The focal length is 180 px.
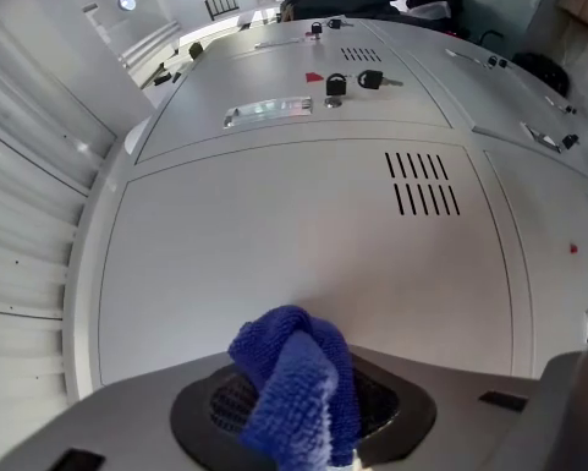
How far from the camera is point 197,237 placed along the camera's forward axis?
0.152 meters

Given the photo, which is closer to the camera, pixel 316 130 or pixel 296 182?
pixel 296 182

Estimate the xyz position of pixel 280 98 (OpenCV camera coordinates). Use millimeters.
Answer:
(-18, -175, 211)

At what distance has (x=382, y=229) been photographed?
13.1 centimetres

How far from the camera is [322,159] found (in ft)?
0.533

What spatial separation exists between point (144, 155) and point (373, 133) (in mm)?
299

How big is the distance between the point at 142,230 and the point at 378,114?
28.6cm

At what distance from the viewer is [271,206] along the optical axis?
0.498ft

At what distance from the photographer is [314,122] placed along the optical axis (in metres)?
0.183

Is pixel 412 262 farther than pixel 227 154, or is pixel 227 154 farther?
pixel 227 154

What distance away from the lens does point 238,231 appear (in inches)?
5.82

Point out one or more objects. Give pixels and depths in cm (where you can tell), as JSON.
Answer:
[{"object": "blue cloth", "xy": [294, 388]}, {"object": "door panel", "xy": [298, 239], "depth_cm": 13.8}]

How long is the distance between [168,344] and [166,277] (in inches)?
2.31

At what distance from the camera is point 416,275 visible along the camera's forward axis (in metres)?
0.115

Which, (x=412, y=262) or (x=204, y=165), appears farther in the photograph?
(x=204, y=165)

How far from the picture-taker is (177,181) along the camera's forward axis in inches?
7.21

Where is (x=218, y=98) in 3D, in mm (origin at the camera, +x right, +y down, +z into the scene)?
(-113, -208, 238)

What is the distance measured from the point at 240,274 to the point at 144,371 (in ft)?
0.441
